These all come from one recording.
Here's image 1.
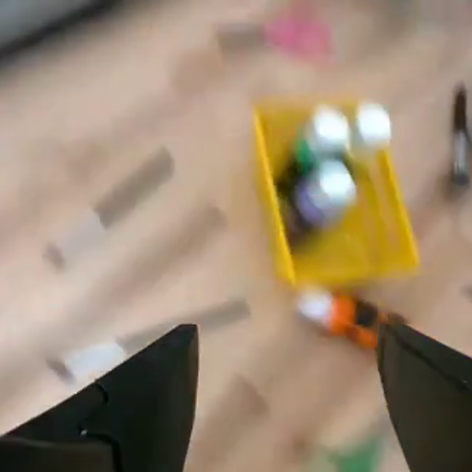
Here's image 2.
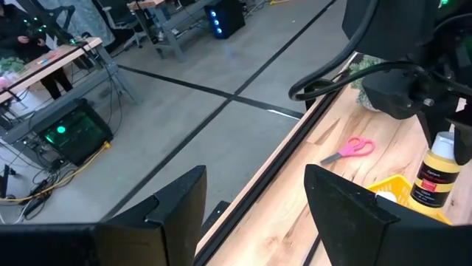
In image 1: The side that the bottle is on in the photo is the right.
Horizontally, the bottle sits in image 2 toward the right.
